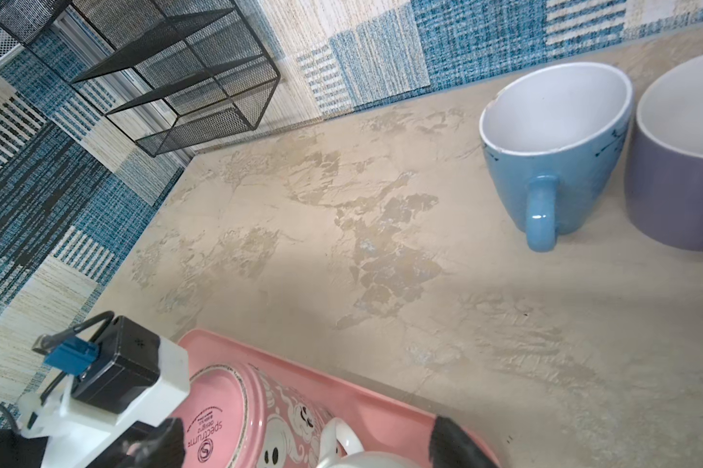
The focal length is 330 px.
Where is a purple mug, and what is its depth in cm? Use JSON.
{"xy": [682, 172], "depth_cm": 18.3}
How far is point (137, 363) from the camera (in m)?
0.154
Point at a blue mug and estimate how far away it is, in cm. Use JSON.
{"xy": [553, 124], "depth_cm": 25.2}
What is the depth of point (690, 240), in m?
0.213
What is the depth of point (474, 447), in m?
0.079
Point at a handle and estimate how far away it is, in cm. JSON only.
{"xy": [543, 184], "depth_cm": 20.7}
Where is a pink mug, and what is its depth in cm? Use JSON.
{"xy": [253, 426], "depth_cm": 18.9}
